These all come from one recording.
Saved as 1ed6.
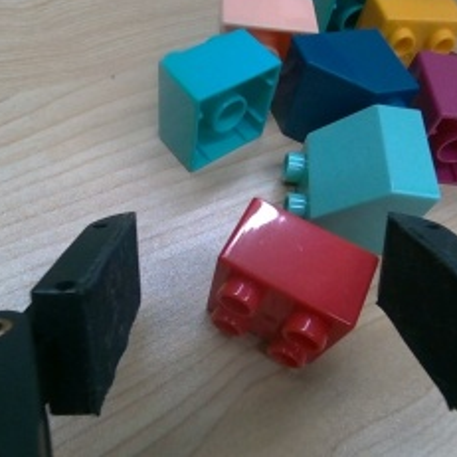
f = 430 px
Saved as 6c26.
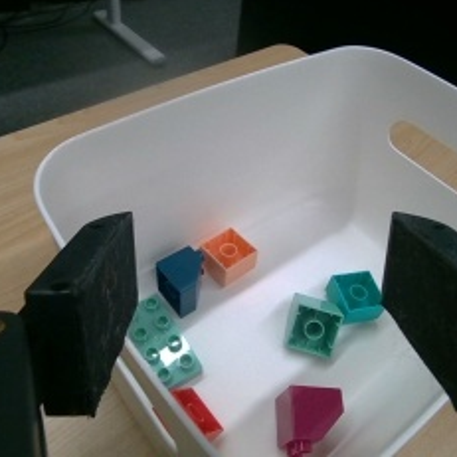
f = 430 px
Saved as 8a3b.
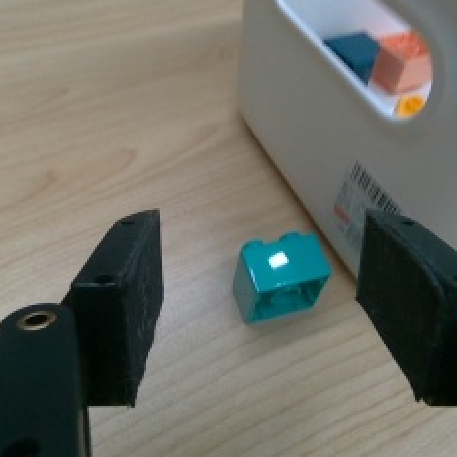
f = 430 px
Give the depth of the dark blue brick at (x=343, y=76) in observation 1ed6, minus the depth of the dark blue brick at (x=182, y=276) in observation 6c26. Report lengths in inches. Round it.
-6 in
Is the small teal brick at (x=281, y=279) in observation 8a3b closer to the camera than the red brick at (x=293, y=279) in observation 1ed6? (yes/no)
no
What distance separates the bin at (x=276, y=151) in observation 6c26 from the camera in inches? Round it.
approximately 13 in
